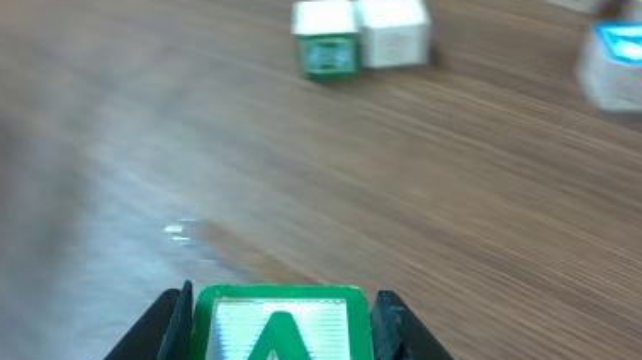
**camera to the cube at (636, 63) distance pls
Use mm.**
As far as I can tell, the cube at (636, 63) is 243 millimeters from the camera.

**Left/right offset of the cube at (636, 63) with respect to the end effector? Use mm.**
Laterally, the cube at (636, 63) lies away from the gripper tips by 155 millimeters to the right.

